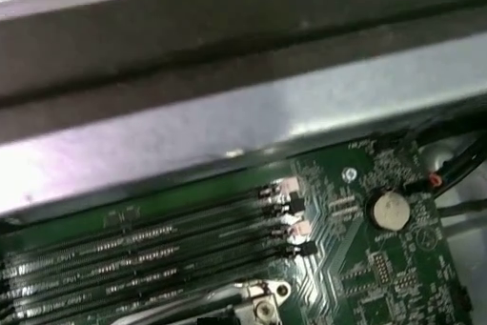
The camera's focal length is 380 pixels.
Can I get the width of the coin battery at [387, 210], in cm? No need to be exact. Reply in plain English.
Answer:
The estimated width of the coin battery at [387, 210] is 2 centimeters.
What depth does the camera see the coin battery at [387, 210] at, in cm? No need to be exact. Reply in plain English.
Answer:
The camera is separated from the coin battery at [387, 210] by 19 centimeters.
